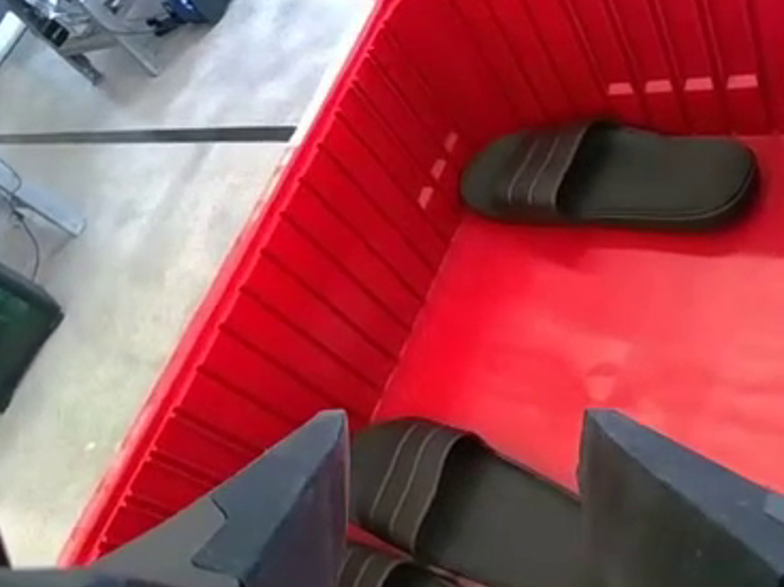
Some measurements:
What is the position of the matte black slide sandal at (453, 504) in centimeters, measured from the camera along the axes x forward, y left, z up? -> (51.2, -3.7, -13.6)
